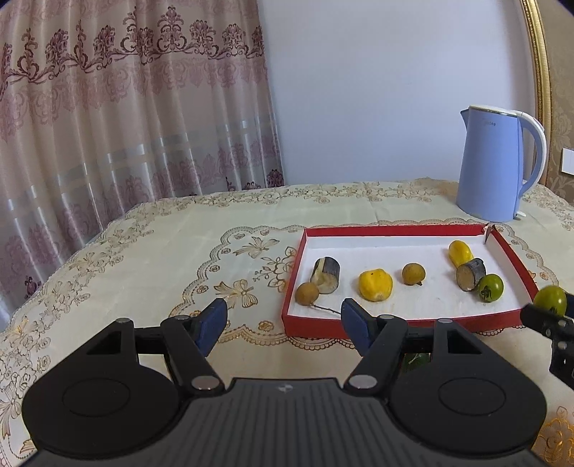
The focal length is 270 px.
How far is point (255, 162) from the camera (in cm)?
131.9
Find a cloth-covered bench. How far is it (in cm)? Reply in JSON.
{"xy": [161, 259], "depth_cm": 45.5}
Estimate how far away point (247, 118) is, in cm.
123.6
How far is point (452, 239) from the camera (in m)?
0.374
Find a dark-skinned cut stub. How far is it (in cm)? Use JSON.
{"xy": [325, 275], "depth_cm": 31.7}
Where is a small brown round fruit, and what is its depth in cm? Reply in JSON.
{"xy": [307, 294], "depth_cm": 30.9}
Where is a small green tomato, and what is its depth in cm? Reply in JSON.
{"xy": [490, 286], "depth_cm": 25.1}
